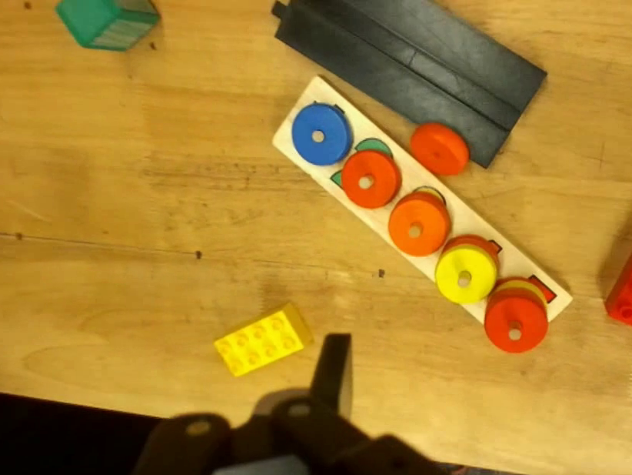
The yellow block at pixel (271,337) is roughly 3.3 cm across.
End to end, the yellow block at pixel (271,337) spans about 6.7 cm.
Taking depth into account, the wooden platform at pixel (118,224) and the yellow block at pixel (271,337) are 14.5 cm apart.
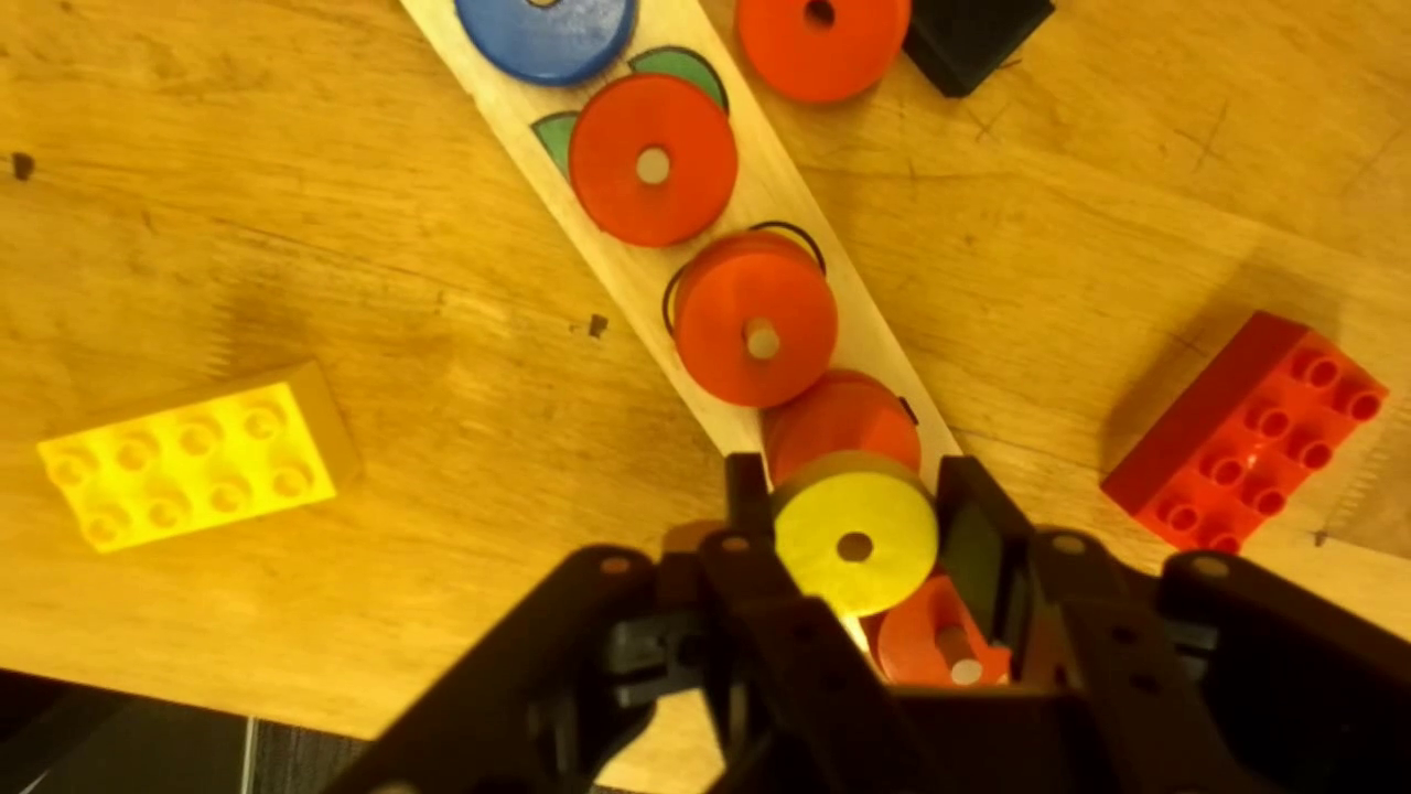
End to end, the red block at pixel (1281,398) spans about 6.3 cm.
Taking depth into account, the red block at pixel (1281,398) and the yellow block at pixel (227,453) are 26.2 cm apart.
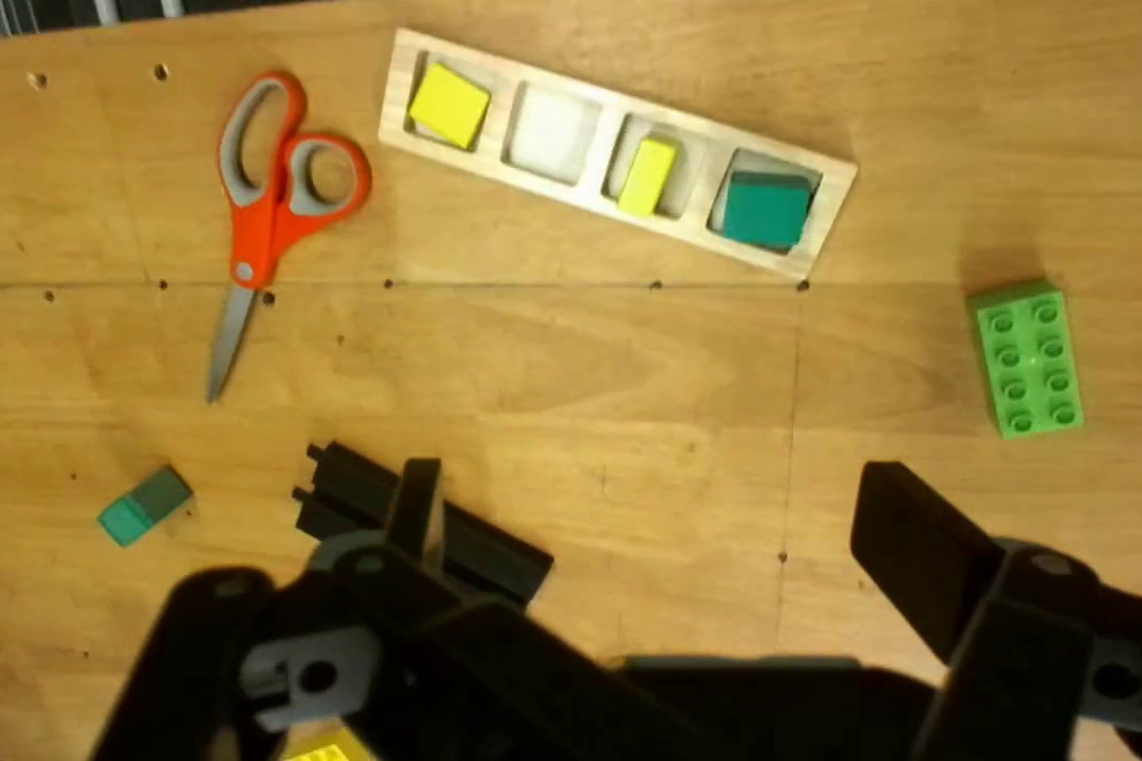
Taking depth into account, the wooden platform at pixel (656,400) and the yellow brick at pixel (448,104) are 18.0 cm apart.
